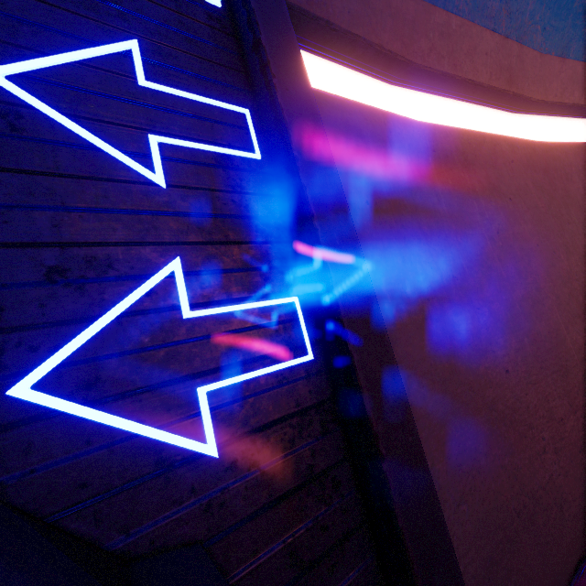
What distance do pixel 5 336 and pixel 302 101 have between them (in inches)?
88.9

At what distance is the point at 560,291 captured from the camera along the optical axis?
16.8 ft

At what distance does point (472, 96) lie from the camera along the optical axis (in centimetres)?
568

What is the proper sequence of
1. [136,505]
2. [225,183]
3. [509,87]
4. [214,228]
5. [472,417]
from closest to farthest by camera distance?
[136,505]
[214,228]
[225,183]
[472,417]
[509,87]

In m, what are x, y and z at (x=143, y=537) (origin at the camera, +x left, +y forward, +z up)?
(0.60, 1.18, -0.98)

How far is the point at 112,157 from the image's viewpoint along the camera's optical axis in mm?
1550

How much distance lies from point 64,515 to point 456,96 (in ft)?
24.8

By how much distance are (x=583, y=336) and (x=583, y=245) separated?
84.8 inches

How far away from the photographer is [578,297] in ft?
17.4

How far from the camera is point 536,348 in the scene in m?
4.38

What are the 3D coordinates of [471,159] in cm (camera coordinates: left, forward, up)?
(-304, 501, 228)

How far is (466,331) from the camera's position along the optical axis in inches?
148

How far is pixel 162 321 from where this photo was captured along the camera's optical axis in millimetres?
1450

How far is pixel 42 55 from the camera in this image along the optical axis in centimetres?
151

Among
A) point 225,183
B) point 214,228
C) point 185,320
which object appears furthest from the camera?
point 225,183

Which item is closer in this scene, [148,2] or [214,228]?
[214,228]

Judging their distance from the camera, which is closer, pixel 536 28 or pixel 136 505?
pixel 136 505

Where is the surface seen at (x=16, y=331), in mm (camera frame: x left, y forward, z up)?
(1088, 1154, -153)

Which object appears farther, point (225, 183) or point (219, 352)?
point (225, 183)

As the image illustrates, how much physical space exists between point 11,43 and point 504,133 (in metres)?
8.29

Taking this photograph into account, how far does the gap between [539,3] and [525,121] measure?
6.86ft

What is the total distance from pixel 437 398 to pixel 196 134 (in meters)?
3.31

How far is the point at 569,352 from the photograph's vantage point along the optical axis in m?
4.72
